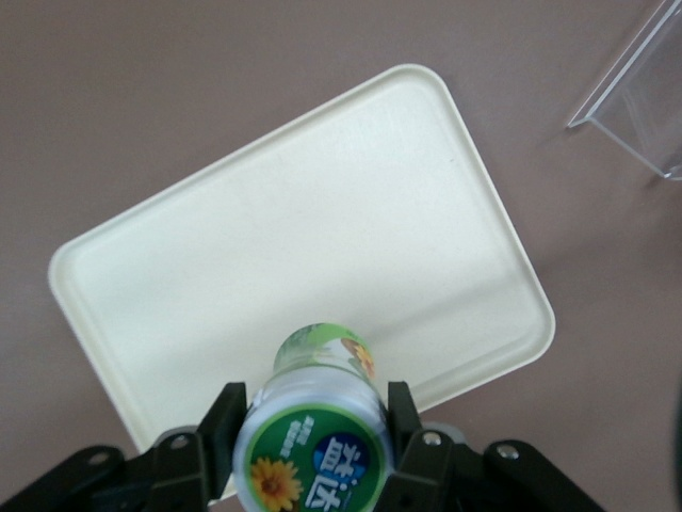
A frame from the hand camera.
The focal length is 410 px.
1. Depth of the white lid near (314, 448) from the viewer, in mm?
Approx. 127 millimetres
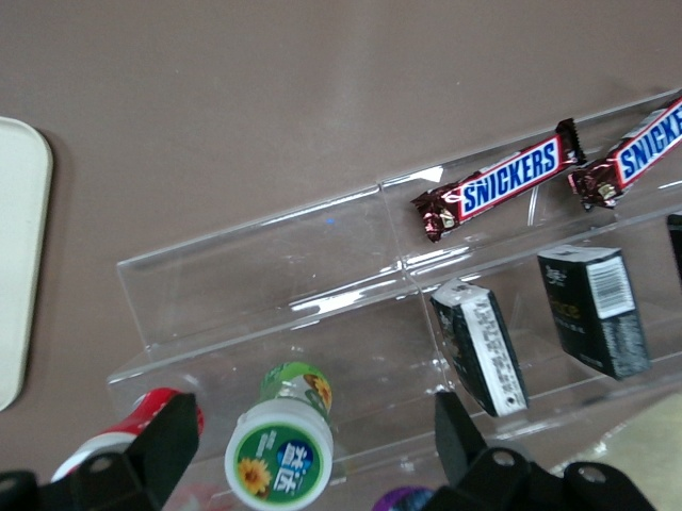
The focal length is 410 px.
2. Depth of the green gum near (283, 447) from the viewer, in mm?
Approx. 206 millimetres
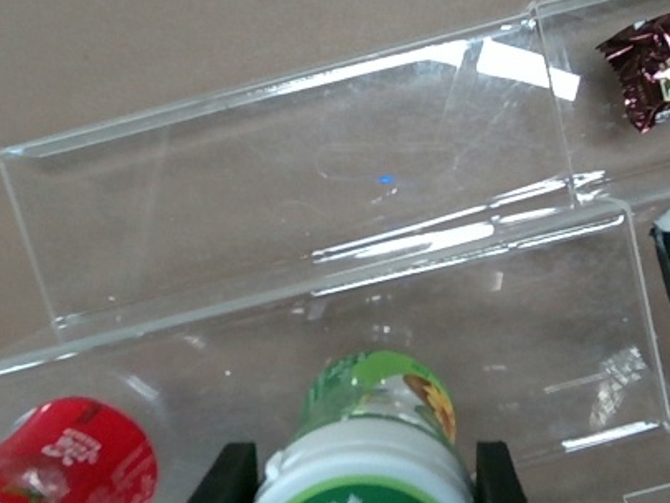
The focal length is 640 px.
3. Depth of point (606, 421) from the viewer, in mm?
Approx. 287 millimetres
